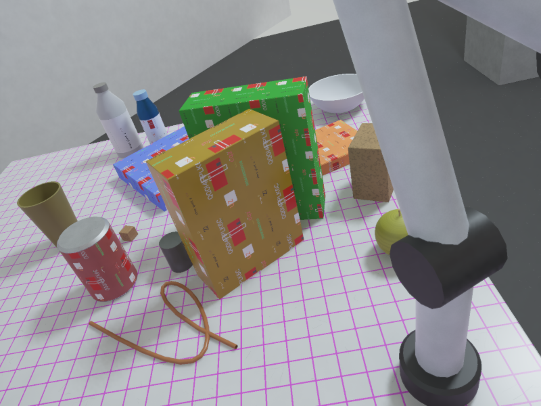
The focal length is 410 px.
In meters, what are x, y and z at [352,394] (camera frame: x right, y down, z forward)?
(0.085, 0.199, 0.427)

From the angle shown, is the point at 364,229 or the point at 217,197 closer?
the point at 217,197

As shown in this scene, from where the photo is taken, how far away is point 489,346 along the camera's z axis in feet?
1.435

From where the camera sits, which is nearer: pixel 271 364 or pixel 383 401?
pixel 383 401

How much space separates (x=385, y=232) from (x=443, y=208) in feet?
0.815

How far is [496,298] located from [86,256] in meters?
0.520

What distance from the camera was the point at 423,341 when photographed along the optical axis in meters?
0.371

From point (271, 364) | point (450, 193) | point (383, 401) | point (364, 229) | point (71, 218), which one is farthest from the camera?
point (71, 218)

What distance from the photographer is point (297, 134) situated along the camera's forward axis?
1.869ft

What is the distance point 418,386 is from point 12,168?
110.2 cm

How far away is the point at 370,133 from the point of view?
0.642 meters

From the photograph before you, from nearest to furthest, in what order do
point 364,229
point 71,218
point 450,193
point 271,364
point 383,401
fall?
point 450,193 → point 383,401 → point 271,364 → point 364,229 → point 71,218

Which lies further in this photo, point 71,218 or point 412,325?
point 71,218

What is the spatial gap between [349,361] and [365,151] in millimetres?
303

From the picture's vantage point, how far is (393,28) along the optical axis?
25.8cm

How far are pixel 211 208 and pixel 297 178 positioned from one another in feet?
0.555

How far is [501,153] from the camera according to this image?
7.254ft

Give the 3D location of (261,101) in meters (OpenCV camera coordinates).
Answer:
(-0.012, -0.135, 0.547)

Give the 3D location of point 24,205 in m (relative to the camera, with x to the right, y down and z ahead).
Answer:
(-0.420, 0.004, 0.699)

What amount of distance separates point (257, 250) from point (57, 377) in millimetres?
302

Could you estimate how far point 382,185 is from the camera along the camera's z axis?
0.640 meters

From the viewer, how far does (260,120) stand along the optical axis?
51.6cm

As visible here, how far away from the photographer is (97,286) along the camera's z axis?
585 mm
